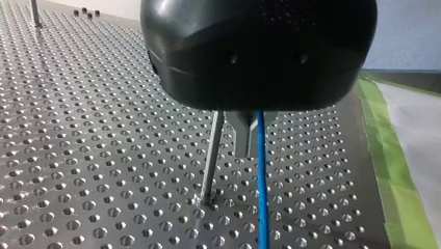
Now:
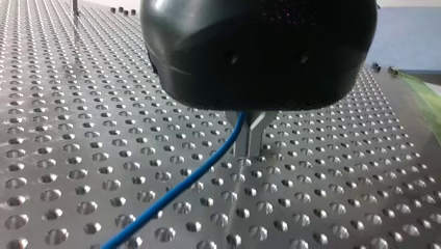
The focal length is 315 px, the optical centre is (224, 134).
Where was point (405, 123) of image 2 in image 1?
[344, 128]
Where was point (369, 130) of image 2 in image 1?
[312, 138]
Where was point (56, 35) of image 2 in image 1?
[23, 59]
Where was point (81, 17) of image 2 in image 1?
[44, 27]
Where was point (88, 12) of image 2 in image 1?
[51, 19]
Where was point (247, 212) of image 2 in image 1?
out of view
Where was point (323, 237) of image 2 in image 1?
out of view
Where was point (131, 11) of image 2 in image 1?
[95, 13]
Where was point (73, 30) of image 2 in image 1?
[38, 49]
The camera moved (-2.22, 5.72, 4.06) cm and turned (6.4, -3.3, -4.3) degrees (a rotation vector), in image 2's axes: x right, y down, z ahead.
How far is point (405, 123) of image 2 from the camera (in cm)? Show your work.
Same point in image 1: (344, 128)
Lens distortion: small
Without the rotation = (344, 128) rotated by (-6.4, 3.3, 4.3) degrees = (365, 174)
Parallax in y = 174 - 123 = 51 px
Pixels from centre = 174 - 134 = 40 px
Depth = (focal length × move down - pixels from centre × move ahead) / parallax = (315 × 5.72 - 40 × 4.06) / 51 = (1801.8 - 162.4) / 51 = 1639.4 / 51 = 32.1 cm
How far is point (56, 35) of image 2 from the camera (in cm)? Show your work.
Same point in image 1: (23, 59)
Lens distortion: small
Without the rotation = (23, 59) rotated by (-6.4, 3.3, 4.3) degrees = (56, 84)
Parallax in y = 84 - 35 = 49 px
Pixels from centre = 84 - 134 = -50 px
Depth = (focal length × move down - pixels from centre × move ahead) / parallax = (315 × 5.72 - (-50) × 4.06) / 49 = (1801.8 - (-203)) / 49 = 2004.8 / 49 = 40.9 cm
